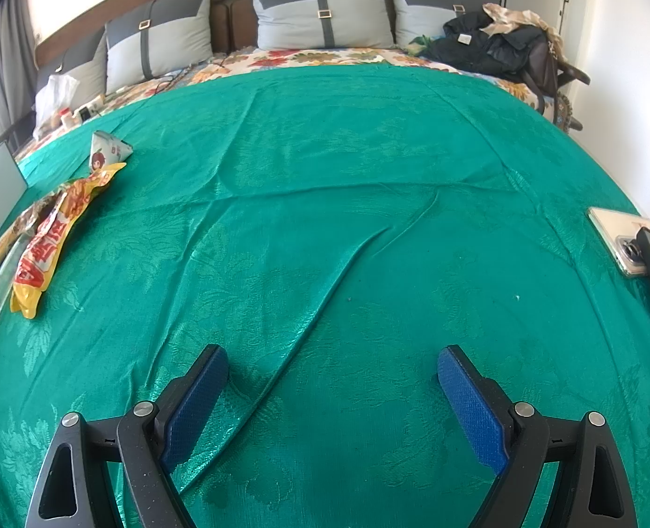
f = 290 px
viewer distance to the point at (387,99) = 29.0 cm
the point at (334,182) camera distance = 18.6 cm
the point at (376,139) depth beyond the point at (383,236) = 7.1 cm
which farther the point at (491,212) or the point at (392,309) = the point at (491,212)
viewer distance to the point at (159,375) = 10.8 cm
